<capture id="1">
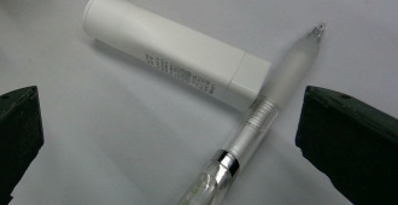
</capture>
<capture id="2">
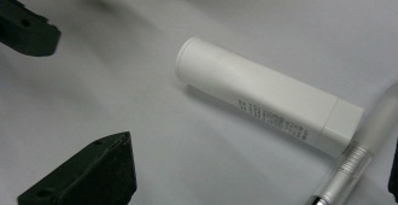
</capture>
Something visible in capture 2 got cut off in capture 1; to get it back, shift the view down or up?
Up
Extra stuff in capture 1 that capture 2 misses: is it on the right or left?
Right
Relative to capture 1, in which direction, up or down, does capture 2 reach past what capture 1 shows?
Up
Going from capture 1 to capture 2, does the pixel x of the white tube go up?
Yes
